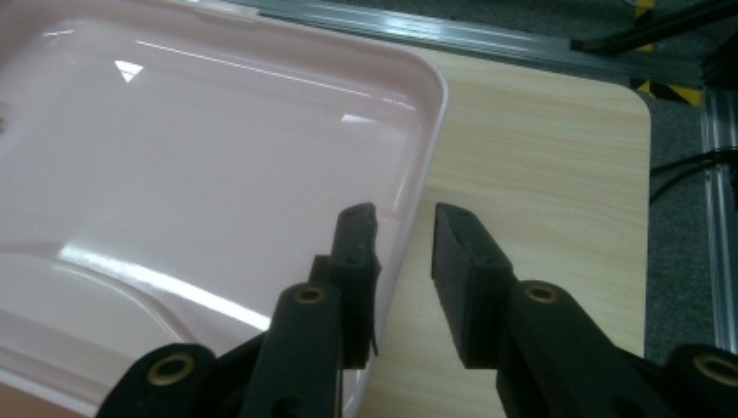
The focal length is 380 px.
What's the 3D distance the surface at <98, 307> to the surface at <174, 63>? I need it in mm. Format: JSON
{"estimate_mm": 138}
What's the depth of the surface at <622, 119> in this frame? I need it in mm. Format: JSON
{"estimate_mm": 260}
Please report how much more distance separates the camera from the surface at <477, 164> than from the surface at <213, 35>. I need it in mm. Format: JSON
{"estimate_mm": 49}
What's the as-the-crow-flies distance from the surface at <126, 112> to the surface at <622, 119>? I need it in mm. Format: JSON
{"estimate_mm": 318}
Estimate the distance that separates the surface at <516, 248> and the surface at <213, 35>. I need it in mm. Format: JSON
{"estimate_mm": 214}
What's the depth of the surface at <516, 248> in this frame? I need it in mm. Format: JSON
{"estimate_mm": 234}
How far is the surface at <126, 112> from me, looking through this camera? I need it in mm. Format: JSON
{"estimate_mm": 216}
